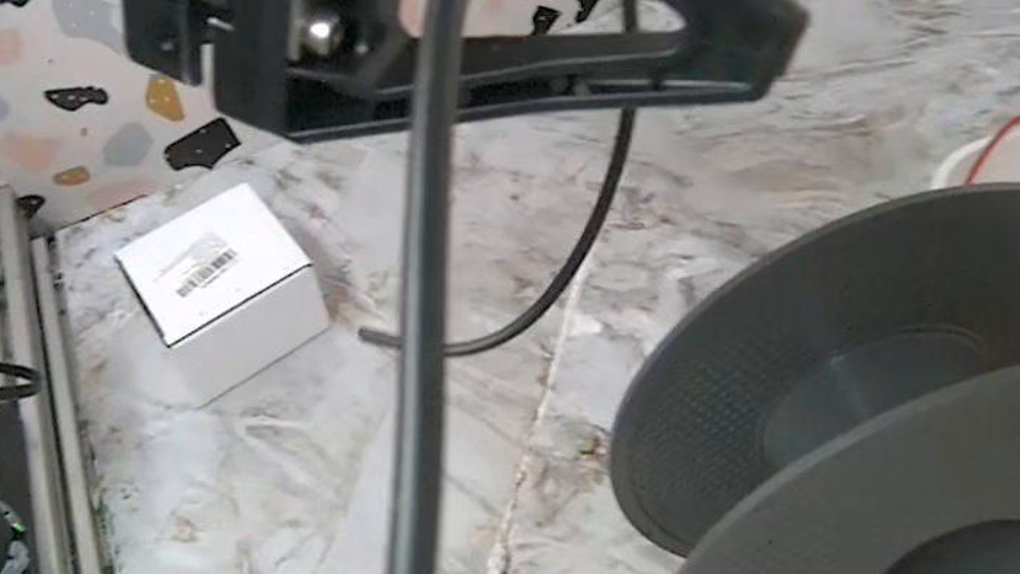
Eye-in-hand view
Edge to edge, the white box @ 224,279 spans 3.5 inches.
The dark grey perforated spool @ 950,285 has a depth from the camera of 12.5 inches.
